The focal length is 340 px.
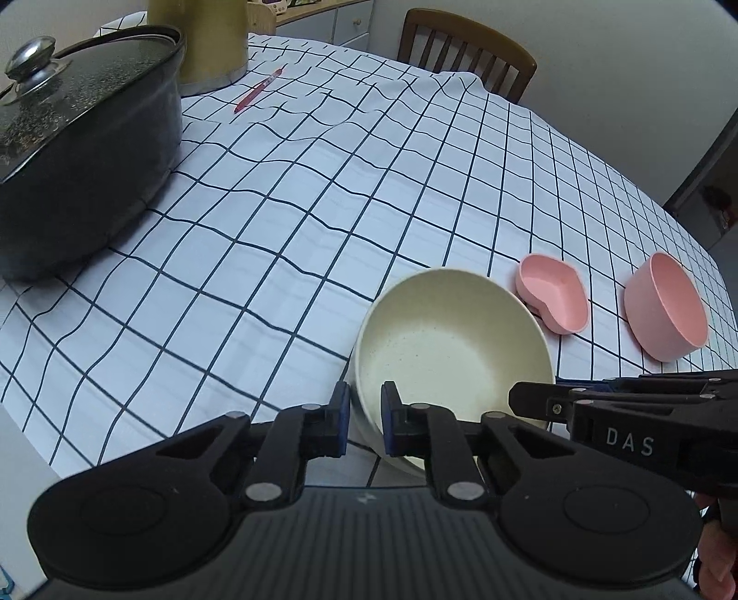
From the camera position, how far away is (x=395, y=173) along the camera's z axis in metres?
0.314

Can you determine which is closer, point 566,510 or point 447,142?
point 566,510

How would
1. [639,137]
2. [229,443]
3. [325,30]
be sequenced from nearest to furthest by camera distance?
[229,443] → [325,30] → [639,137]

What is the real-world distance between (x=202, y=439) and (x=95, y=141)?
18.7cm

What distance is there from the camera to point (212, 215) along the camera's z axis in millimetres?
252

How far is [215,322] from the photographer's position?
210 millimetres

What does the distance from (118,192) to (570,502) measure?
28.2 centimetres

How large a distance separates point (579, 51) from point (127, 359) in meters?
1.297

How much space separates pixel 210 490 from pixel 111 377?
181mm

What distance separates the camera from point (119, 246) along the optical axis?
0.224 meters

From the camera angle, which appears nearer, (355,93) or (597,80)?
(355,93)

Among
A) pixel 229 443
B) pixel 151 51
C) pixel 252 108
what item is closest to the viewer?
pixel 229 443

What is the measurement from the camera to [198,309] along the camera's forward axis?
0.213m

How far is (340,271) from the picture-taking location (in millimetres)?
248

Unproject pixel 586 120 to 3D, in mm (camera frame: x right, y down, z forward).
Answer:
(771, -647, 885)

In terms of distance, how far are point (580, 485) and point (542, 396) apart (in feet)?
0.343

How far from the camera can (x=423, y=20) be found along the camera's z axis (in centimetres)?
80.8

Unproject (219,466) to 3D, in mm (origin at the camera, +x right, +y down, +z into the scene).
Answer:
(-33, 36, 67)

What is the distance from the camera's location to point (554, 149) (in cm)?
42.4

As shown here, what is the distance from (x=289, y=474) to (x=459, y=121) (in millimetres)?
457

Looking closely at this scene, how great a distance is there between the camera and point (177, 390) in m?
0.184

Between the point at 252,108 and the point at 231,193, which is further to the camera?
the point at 252,108

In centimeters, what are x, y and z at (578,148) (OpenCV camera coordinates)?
(35.6, -26.5, 45.2)
